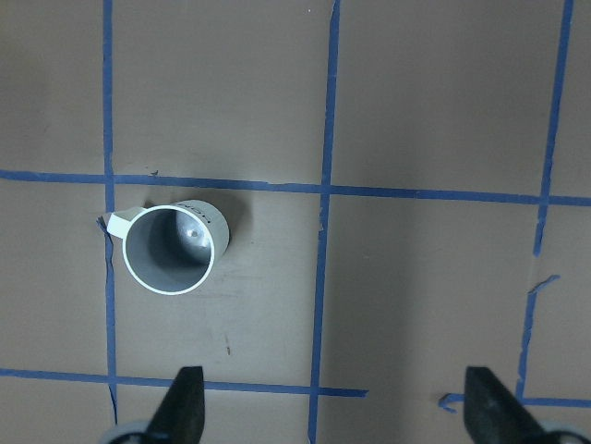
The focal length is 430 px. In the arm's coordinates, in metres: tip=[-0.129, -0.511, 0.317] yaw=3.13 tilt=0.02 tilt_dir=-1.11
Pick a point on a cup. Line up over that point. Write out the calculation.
Cup: pixel (175, 240)
Where the gripper would land: (314, 247)
Gap right in the picture ≈ -0.156 m
Gap up in the picture ≈ 0.010 m
Picture right, in the arm's axes = (cos(yaw), sin(yaw)) = (cos(3.13), sin(3.13)) = (-1.000, 0.012)
Picture up, in the arm's axes = (-sin(yaw), cos(yaw)) = (-0.012, -1.000)
Move = gap right × picture right + gap up × picture up = -0.156 × (-1.000, 0.012) + 0.010 × (-0.012, -1.000) = (0.156, -0.012) m
Target = tip + move = (-0.129, -0.511) + (0.156, -0.012) = (0.027, -0.523) m
Distance to move = √(0.156² + (-0.012)²) = 0.156 m
Lined up before moving (within 0.02 m)? 0.156 ≥ 0.02, so no
